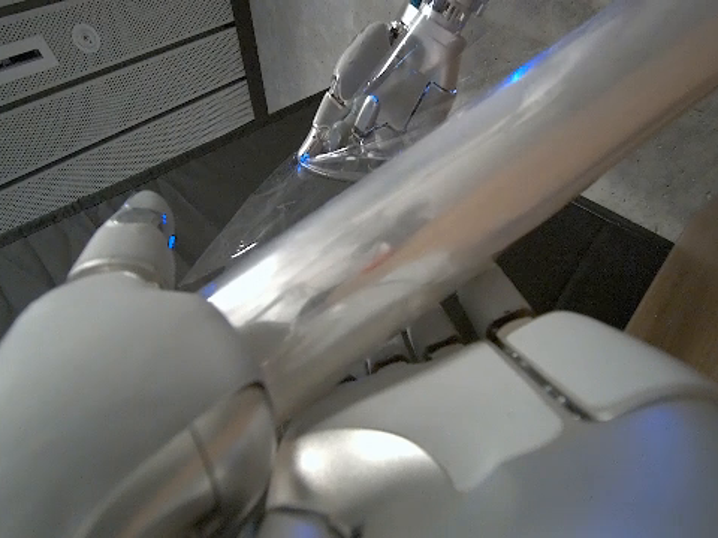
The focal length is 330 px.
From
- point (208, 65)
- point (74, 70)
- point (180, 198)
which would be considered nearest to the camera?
point (180, 198)

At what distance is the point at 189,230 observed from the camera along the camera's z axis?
634 millimetres

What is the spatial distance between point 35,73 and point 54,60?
71 millimetres

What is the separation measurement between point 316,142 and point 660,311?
523mm

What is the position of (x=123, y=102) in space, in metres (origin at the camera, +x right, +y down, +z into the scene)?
(-0.877, -0.569, 1.203)

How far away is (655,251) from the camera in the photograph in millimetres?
701

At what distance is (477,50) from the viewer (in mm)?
812

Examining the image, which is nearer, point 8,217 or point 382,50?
point 382,50

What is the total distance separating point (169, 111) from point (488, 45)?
1186mm

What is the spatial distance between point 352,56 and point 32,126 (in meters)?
1.358

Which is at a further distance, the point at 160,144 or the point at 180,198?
the point at 160,144

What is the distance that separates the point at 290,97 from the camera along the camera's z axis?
1.395 m

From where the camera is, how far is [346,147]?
31.1 centimetres

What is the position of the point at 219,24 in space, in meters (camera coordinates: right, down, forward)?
(-0.546, -0.871, 1.285)

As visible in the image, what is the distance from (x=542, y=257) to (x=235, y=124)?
138.1cm

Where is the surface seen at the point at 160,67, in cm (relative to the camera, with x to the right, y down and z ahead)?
(-74.5, -69.3, 122.5)

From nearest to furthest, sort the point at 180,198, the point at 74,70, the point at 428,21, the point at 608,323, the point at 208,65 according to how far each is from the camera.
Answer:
the point at 428,21
the point at 608,323
the point at 180,198
the point at 74,70
the point at 208,65

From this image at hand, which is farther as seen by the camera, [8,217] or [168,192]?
[8,217]

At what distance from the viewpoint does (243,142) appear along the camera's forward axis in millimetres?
810

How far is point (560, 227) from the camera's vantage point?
0.733m

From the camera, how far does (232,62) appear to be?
54.25 inches

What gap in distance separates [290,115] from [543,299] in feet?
2.375

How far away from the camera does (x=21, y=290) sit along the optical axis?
53.4cm
